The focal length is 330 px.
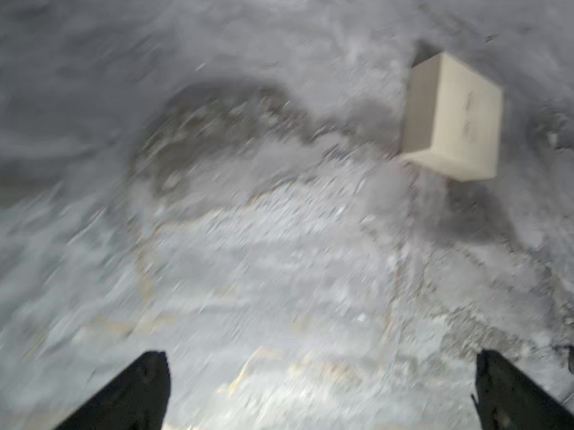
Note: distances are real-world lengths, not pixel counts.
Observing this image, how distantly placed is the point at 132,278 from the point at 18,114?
0.095 meters

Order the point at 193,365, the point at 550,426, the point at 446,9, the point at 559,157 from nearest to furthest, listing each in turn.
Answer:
the point at 550,426
the point at 193,365
the point at 446,9
the point at 559,157

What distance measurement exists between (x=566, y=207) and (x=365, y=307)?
32.3 centimetres

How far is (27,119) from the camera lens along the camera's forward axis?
17.5 centimetres

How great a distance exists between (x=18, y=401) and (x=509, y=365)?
8.30 inches

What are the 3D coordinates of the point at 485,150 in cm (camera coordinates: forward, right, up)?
(25.9, 17.1, 5.2)

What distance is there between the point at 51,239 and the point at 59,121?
0.187 feet

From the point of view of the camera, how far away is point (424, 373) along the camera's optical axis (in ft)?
0.901

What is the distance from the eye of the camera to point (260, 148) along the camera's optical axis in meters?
0.220

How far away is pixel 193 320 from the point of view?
205 mm

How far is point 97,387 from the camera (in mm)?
188

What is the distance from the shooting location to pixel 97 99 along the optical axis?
0.609 ft

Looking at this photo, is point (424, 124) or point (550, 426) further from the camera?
point (424, 124)

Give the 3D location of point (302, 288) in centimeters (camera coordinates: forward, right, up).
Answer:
(23.1, 1.2, -4.7)

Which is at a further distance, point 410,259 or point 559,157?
point 559,157

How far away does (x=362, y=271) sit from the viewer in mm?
251

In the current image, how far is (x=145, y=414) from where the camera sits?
94 mm

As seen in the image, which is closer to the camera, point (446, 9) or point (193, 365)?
point (193, 365)

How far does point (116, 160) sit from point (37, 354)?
0.316 feet

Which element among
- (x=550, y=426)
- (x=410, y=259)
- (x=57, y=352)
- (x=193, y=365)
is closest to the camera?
(x=550, y=426)

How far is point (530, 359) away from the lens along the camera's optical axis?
33.3 centimetres

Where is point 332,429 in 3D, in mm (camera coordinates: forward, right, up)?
(240, 34, -141)

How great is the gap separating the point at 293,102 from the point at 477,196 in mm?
208
